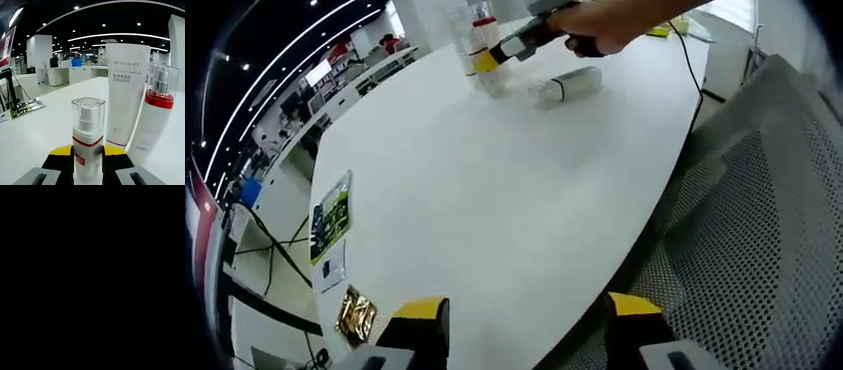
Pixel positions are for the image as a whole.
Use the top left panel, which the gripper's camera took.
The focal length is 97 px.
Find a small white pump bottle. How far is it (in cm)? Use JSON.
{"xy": [87, 137], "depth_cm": 8.8}
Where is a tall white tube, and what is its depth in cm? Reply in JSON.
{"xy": [125, 93], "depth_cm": 11.5}
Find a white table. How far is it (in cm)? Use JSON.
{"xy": [22, 146], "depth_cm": 17.1}
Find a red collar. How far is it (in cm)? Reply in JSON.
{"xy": [159, 100], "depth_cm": 8.5}
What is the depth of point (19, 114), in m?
0.297
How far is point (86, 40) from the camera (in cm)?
508.9
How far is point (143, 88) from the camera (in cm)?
10.7
